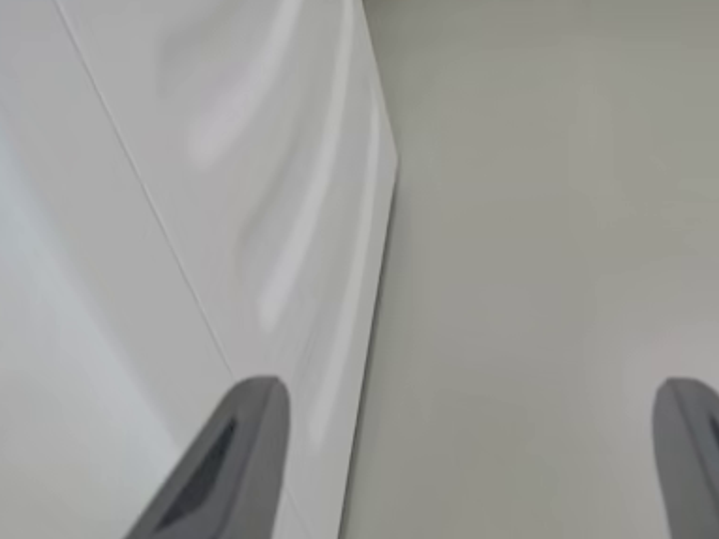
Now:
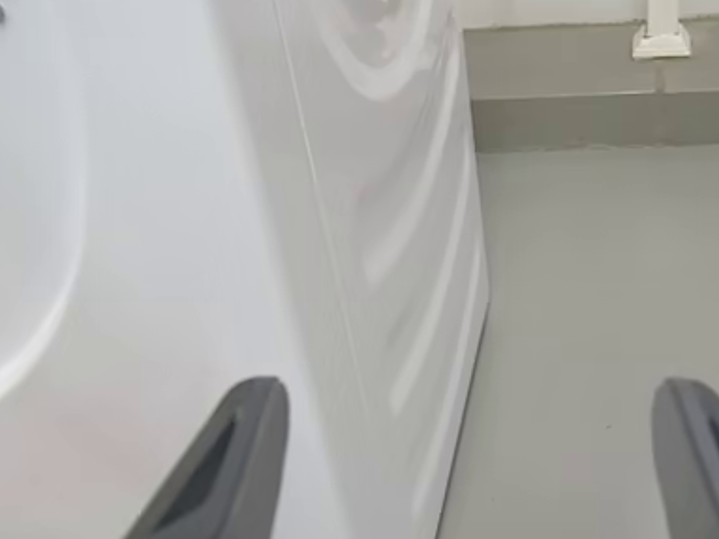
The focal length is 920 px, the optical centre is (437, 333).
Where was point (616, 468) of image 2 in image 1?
[556, 352]
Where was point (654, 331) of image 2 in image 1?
[589, 185]
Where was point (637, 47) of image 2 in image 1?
out of view
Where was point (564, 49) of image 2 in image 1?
out of view
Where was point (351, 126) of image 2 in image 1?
out of view
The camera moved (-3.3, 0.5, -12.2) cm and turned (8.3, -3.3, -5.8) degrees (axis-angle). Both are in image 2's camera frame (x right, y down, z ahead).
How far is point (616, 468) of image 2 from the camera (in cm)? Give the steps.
Match in image 1: (556, 352)
Lens distortion: small
With the camera's turn undone = (556, 352) rotated by (-8.3, 3.3, 5.8) degrees = (603, 502)
Disparity in y = 502 - 468 = 34 px
Pixels from centre = 502 - 333 = 169 px
Depth = (focal length * move down - pixels from centre * move ahead) / disparity = (920 * 0.5 - 169 * (-12.2)) / 34 = (460 - (-2061.8)) / 34 = 2521.8 / 34 = 74.2 cm
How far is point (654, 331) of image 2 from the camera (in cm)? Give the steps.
Match in image 1: (589, 185)
Lens distortion: small
With the camera's turn undone = (589, 185) rotated by (-8.3, 3.3, 5.8) degrees = (649, 337)
Disparity in y = 337 - 331 = 6 px, too small to triangulate
Depth by eye ≈ 88.2 cm
